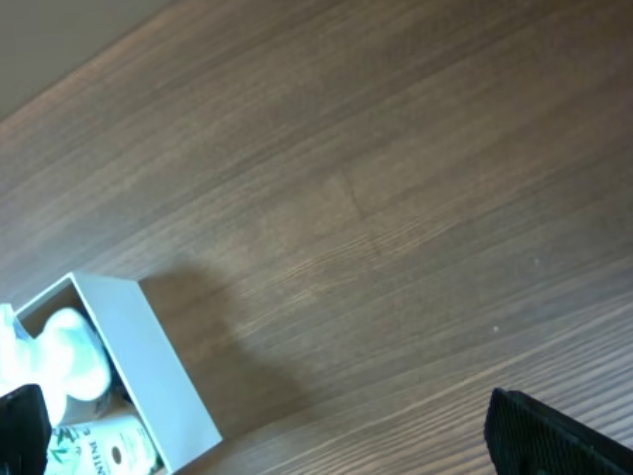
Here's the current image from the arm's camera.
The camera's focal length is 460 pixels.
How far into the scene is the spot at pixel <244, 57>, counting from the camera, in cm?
Somewhere near 49.9 centimeters.

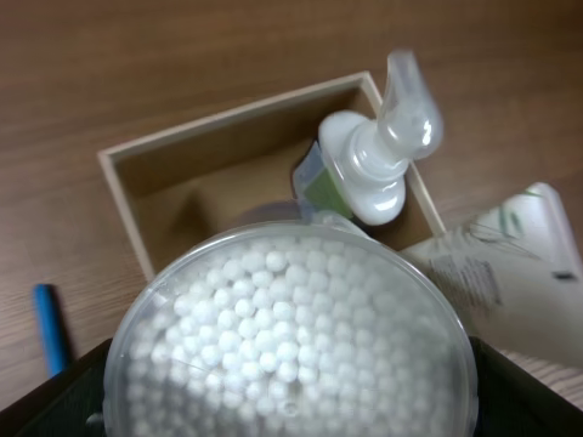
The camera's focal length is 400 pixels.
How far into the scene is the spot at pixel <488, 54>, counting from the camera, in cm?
Somewhere near 44.2 centimeters.

